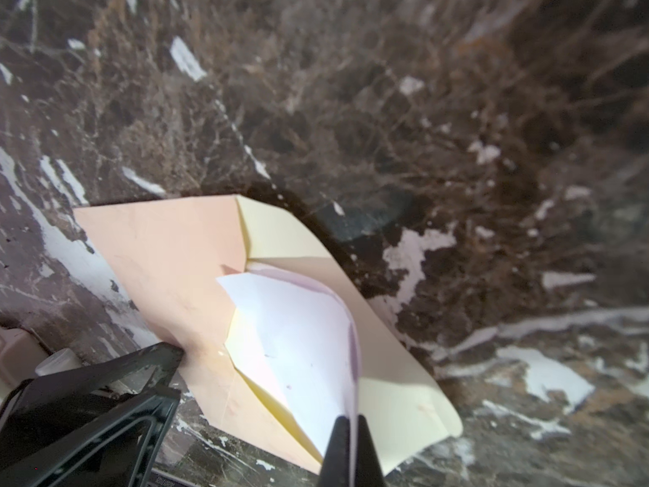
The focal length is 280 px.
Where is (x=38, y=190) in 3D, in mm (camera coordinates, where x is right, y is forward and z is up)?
(-144, 157, 25)

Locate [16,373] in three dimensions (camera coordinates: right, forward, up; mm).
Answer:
(-289, 293, -115)

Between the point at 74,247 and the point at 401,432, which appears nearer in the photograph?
the point at 401,432

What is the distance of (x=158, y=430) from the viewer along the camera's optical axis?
0.155m

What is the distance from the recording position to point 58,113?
119mm

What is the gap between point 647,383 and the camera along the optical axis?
0.065 m

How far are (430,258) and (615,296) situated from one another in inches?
1.65

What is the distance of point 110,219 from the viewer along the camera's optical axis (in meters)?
0.138

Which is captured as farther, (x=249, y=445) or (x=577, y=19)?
(x=249, y=445)

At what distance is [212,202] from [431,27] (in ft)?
0.265

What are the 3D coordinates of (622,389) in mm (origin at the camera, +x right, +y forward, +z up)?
(79, 68, -36)

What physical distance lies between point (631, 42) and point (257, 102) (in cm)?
7.7

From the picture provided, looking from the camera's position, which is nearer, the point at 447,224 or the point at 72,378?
the point at 447,224

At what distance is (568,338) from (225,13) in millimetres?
115

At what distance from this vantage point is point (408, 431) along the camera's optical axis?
0.372 feet

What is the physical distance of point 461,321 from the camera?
0.265 feet

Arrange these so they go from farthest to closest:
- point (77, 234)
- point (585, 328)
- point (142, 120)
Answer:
point (77, 234), point (142, 120), point (585, 328)

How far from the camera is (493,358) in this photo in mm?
82

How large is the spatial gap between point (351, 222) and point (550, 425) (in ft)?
0.288

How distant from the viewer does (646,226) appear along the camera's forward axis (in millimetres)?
51

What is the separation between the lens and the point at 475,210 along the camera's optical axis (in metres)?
0.065

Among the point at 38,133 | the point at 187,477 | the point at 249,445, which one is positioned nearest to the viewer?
the point at 38,133

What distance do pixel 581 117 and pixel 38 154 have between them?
199mm
